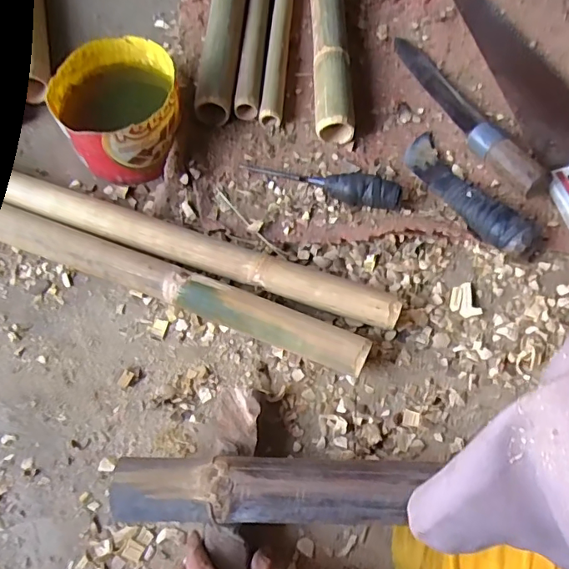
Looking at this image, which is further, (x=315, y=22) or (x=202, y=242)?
(x=315, y=22)

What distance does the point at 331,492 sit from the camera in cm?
42.5

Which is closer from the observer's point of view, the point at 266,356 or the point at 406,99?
the point at 266,356

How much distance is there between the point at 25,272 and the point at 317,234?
0.342 metres

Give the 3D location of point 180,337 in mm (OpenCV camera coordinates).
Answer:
(-113, 58, 563)

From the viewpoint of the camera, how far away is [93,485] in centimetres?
49.6

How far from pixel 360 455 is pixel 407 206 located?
0.301 meters

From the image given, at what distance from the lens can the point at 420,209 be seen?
24.70 inches

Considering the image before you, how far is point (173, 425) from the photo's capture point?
0.521m

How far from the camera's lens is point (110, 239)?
1.923ft

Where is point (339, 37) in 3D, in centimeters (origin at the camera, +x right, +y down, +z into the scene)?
(7.4, -32.8, 68.7)

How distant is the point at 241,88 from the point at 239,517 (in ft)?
1.647

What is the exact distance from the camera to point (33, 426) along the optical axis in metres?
0.520

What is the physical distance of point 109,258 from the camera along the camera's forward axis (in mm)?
558

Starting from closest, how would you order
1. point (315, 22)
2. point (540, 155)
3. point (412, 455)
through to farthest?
point (412, 455) < point (540, 155) < point (315, 22)

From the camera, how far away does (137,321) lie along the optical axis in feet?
1.877

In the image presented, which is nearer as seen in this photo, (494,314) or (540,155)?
(494,314)

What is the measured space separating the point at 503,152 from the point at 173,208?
1.296ft

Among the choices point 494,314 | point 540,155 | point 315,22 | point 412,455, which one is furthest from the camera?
point 315,22

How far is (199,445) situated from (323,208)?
1.008 feet

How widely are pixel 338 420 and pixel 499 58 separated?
0.544 metres

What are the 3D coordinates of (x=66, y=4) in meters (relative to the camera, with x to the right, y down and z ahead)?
(-0.345, -0.443, 0.817)

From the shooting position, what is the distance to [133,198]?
64.0cm
